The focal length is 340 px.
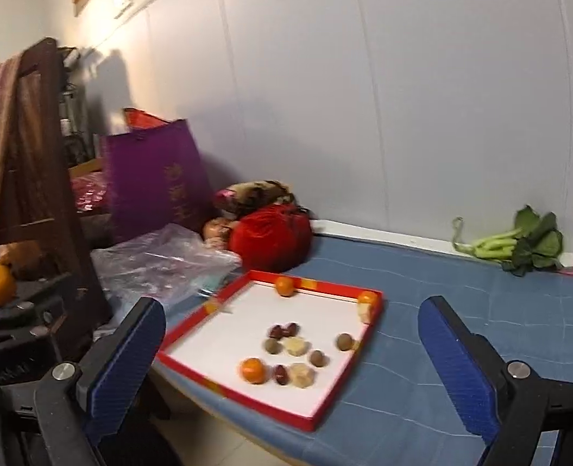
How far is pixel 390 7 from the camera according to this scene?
1.643 ft

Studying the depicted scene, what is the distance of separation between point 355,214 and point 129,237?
537mm

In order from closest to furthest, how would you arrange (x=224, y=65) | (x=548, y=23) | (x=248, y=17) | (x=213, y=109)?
(x=548, y=23) < (x=248, y=17) < (x=224, y=65) < (x=213, y=109)

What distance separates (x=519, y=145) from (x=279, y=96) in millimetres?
542

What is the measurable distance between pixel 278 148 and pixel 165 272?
0.413 metres

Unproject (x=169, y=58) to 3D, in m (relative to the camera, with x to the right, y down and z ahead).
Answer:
(-0.388, -0.562, 0.937)

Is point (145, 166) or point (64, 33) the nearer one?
point (145, 166)

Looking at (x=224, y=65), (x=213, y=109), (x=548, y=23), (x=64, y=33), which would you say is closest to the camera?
(x=548, y=23)

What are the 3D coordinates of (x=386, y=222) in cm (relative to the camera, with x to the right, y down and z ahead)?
(22.3, -2.1, 72.4)

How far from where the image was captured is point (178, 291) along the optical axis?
605 millimetres

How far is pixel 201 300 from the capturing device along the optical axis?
24.05 inches

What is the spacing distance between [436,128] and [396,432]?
51.4cm

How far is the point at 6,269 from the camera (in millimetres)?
510

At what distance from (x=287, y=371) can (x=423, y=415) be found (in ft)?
0.592

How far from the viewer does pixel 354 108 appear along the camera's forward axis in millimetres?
650

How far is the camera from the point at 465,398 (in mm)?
77

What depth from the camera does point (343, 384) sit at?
0.385m

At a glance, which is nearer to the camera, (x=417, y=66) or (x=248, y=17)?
(x=417, y=66)

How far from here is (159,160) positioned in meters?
0.688

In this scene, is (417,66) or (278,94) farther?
(278,94)

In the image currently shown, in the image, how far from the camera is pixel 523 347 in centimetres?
35.7

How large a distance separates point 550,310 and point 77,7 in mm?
2196

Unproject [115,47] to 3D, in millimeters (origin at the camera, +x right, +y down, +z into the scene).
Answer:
(-726, -765, 1114)
